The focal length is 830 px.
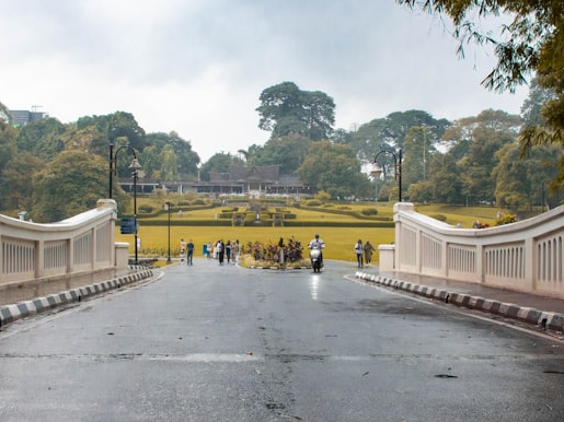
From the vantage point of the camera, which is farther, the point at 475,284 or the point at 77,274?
the point at 77,274

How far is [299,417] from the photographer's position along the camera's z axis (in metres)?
4.74

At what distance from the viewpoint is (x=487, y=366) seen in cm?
670

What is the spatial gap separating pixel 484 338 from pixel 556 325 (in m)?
1.57

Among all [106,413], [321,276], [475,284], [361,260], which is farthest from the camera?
[361,260]

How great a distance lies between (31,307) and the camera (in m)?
11.6

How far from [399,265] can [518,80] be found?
14.1m

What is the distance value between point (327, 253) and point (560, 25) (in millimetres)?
49451

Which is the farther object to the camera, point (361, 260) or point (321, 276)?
point (361, 260)

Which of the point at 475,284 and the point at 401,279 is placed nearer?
the point at 475,284

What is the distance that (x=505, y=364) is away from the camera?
22.4 feet

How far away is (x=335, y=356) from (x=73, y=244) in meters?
15.5

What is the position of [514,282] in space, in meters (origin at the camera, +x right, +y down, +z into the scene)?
(4.40, 1.36, 15.74)

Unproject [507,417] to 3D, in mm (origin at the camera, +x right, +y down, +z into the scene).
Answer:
(1303, 1193, 4784)

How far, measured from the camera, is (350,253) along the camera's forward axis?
5985cm

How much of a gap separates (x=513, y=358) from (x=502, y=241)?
31.4 feet

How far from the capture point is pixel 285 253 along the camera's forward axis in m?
41.9

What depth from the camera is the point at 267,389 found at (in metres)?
5.56

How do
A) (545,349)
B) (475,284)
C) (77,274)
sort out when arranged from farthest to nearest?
1. (77,274)
2. (475,284)
3. (545,349)

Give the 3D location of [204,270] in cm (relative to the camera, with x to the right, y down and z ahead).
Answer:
(-332, 256, 3552)

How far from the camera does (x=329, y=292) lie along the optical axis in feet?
58.9

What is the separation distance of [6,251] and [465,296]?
831 cm

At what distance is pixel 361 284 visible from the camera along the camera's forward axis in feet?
75.0
